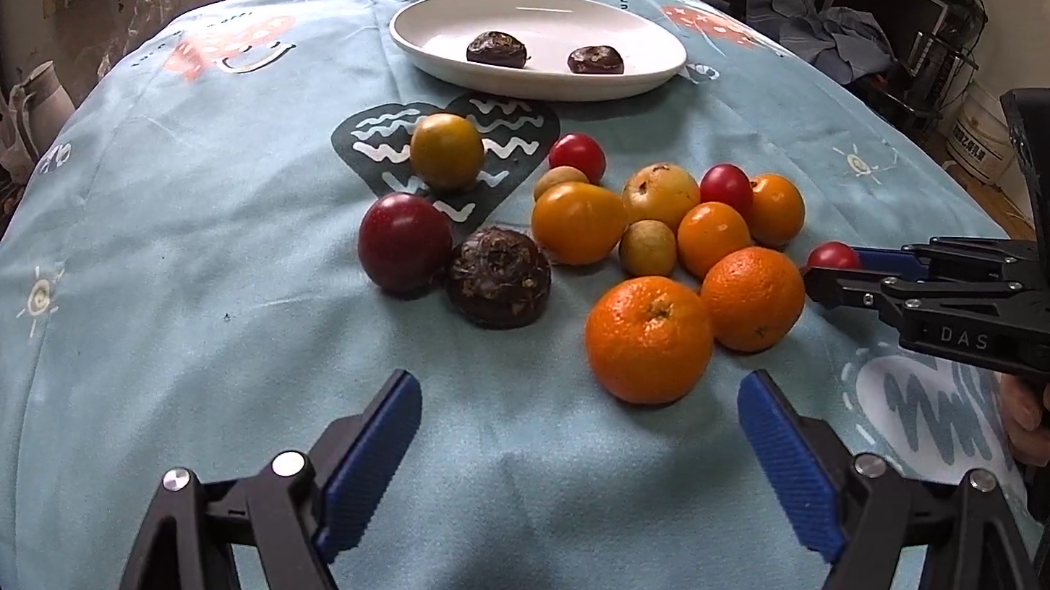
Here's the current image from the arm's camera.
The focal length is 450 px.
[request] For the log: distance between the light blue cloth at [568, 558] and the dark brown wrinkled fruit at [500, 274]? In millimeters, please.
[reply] 103 mm
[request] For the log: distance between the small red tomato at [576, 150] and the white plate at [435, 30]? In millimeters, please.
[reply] 232 mm
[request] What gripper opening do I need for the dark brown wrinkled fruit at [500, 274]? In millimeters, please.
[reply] 40 mm
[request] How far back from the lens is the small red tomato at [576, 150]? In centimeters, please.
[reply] 23.0 cm
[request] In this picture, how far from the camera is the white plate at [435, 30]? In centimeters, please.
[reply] 35.3 cm
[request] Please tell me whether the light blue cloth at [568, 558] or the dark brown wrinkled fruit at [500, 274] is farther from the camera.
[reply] the dark brown wrinkled fruit
